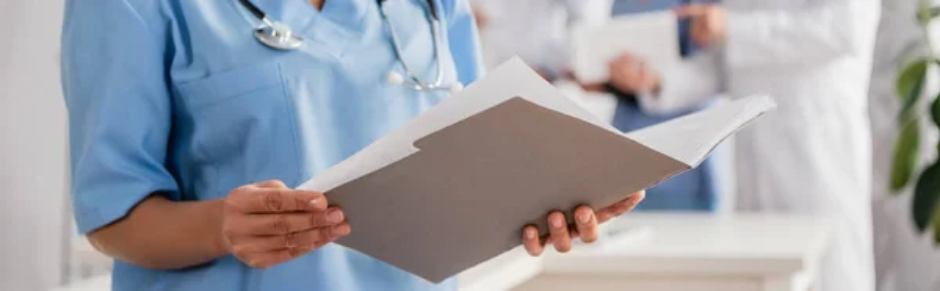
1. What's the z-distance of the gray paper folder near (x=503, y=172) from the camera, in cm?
149cm
